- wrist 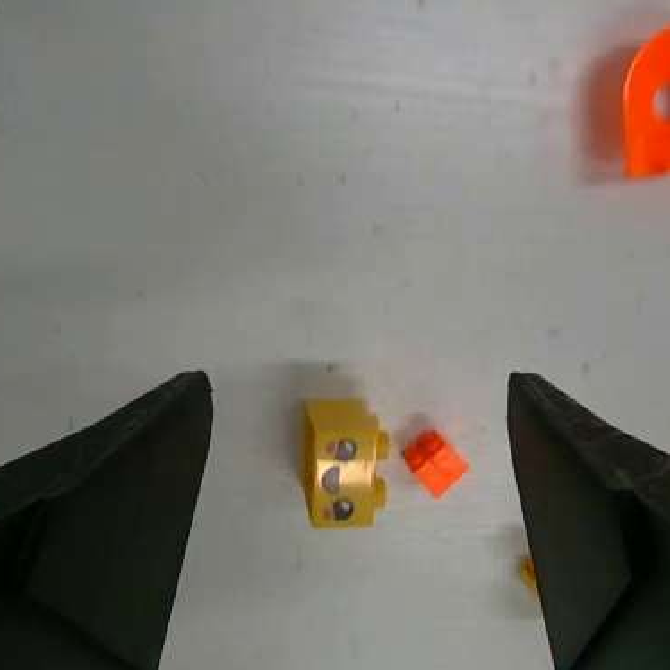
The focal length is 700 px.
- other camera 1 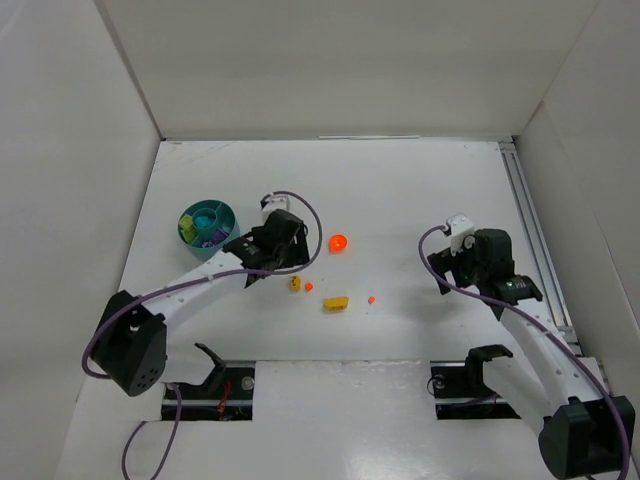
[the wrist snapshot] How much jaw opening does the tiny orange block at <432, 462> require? 2.1 cm
